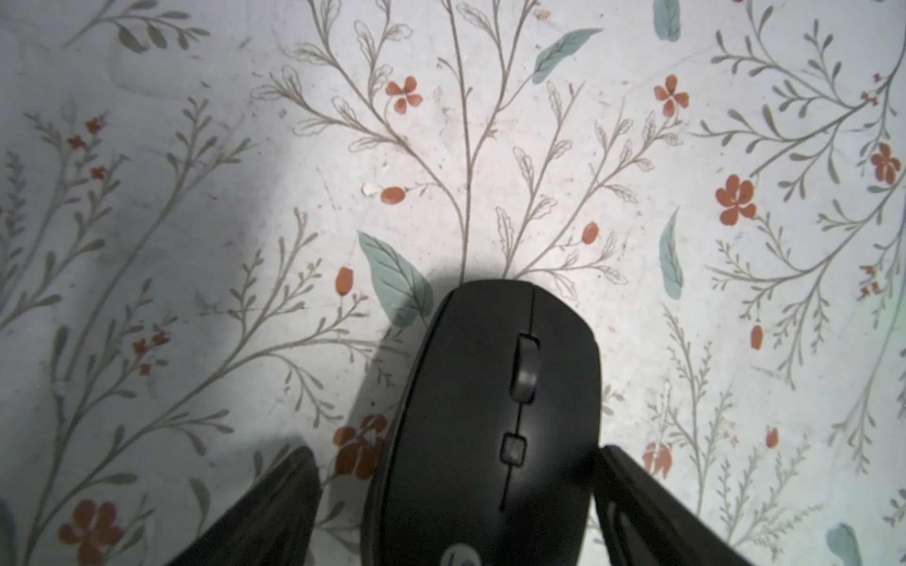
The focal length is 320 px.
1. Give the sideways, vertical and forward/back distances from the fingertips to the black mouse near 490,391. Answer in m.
0.010 metres to the right, 0.027 metres up, 0.000 metres back
